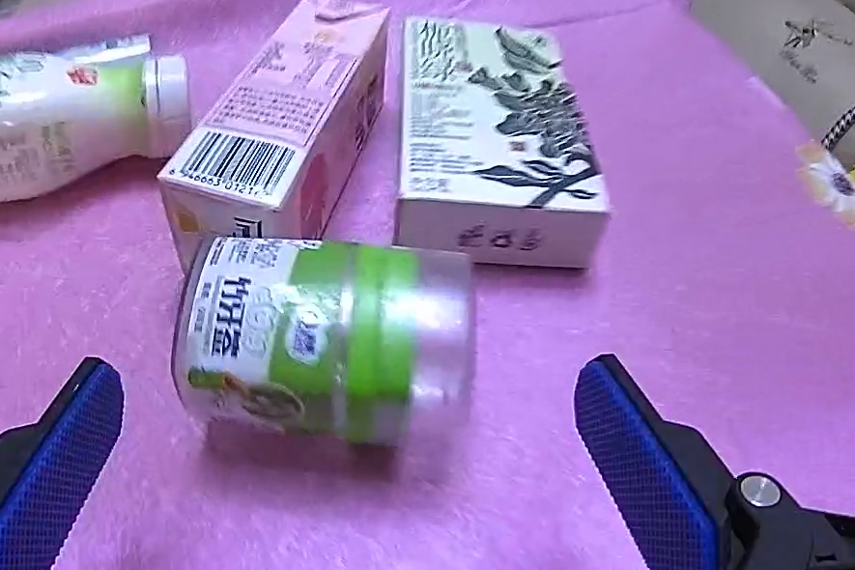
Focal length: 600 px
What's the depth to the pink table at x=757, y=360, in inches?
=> 6.7 in
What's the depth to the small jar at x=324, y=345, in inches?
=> 4.9 in
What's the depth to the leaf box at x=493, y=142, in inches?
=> 7.8 in
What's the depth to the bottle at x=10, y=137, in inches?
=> 7.5 in
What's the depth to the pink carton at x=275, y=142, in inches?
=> 6.7 in
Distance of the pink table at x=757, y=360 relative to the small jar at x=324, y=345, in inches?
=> 6.4 in
